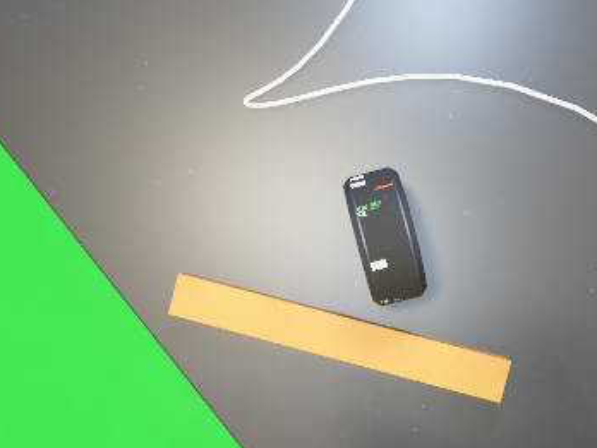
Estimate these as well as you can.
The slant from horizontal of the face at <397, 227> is 3 degrees.
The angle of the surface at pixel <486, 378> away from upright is 90 degrees.
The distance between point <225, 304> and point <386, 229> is 0.136 m.
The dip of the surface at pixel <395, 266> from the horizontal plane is 29 degrees.
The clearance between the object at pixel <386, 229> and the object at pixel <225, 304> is 0.018 m.
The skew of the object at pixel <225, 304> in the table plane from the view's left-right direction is 15 degrees.
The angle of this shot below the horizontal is 82 degrees.
